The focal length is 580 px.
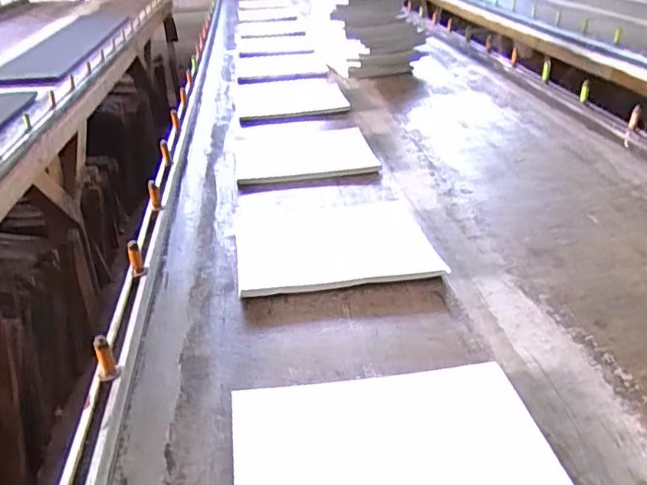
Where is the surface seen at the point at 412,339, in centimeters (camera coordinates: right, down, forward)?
(10.2, 11.1, 65.9)

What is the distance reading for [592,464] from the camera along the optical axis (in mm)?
499

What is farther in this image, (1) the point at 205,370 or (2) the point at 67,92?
(2) the point at 67,92

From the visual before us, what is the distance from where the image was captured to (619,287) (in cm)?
72.8

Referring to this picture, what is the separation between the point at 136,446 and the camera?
541mm

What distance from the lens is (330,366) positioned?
2.063 ft

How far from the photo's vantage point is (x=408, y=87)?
1706 mm

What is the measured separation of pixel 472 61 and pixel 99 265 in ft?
5.077

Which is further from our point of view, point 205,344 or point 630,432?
point 205,344

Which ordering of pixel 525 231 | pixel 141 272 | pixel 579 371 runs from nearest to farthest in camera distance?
pixel 579 371 → pixel 141 272 → pixel 525 231

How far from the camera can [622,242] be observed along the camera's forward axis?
829mm

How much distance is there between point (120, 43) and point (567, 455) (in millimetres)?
2705

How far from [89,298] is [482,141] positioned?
1.618m

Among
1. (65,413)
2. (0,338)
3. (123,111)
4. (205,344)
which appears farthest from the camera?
(123,111)

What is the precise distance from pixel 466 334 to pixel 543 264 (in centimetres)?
20.4

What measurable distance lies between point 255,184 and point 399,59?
99.2cm

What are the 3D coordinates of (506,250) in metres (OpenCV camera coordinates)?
(0.263, 0.012, 0.827)

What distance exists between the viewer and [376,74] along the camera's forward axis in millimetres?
1787

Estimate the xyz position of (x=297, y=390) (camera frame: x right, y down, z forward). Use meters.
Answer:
(-0.026, 0.148, 0.577)

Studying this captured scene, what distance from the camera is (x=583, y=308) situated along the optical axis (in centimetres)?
69.2

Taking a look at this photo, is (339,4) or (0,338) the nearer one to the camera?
(0,338)

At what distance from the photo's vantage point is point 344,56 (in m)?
1.858

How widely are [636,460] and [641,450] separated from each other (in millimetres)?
13
